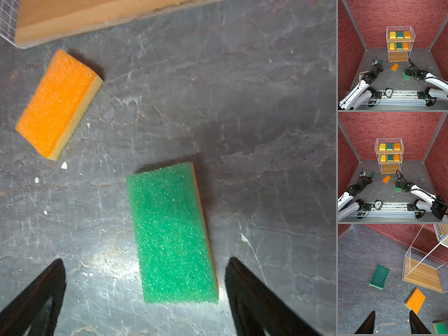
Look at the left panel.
Given the gripper's current pointing direction, how far ahead of the fingertips is the light-green sponge near <168, 230> in mm? 71 mm.
lateral delta fingertips to the light-green sponge near <168, 230>
[mm] 26 mm right.
